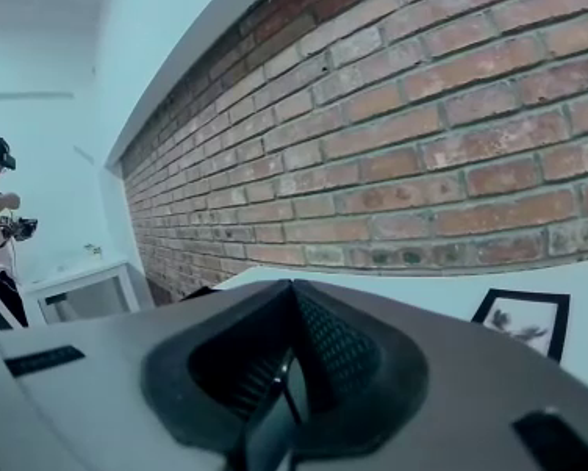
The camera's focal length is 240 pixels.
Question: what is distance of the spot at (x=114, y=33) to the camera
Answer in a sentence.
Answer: The camera is 895 mm from the spot at (x=114, y=33).

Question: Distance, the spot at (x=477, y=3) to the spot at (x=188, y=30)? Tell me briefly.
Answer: Looks like 646 mm.

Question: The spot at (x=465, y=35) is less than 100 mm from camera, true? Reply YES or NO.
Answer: NO

